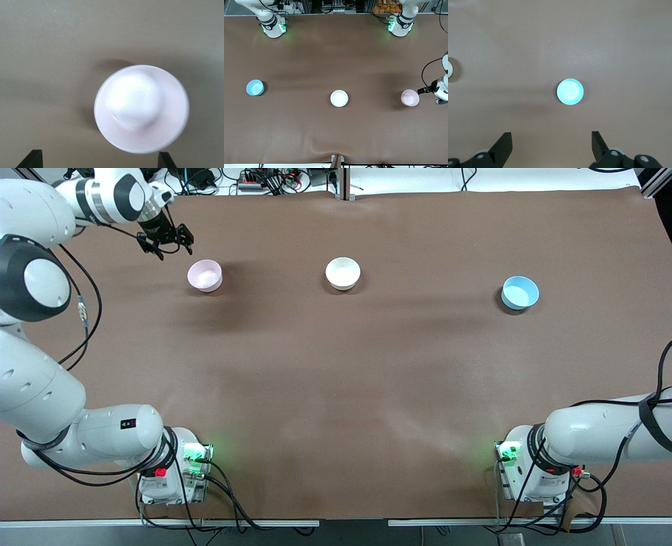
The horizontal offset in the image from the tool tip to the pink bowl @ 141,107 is 53 mm to the right.
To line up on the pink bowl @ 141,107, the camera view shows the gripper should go up.
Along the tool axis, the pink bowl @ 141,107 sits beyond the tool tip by 131 mm.
